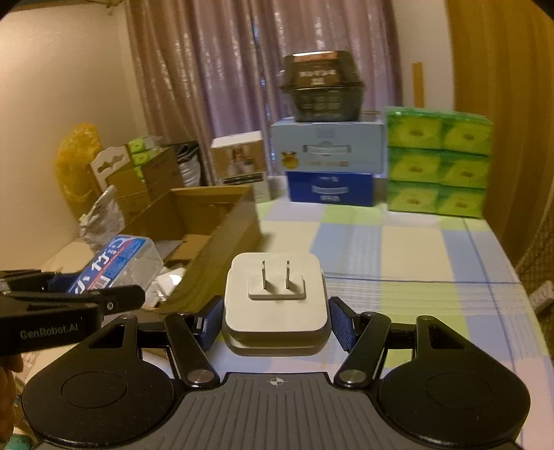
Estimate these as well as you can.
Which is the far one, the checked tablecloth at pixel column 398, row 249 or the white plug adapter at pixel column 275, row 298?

It would be the checked tablecloth.

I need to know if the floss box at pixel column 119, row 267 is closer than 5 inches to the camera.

no

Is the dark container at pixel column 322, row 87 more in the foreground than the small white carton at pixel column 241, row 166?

yes

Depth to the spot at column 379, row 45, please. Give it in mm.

It's roughly 1071 millimeters from the lens.

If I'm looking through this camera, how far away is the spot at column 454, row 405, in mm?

The spot at column 454, row 405 sits about 39 millimeters away.

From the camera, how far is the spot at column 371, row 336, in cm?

7.7 centimeters or so.

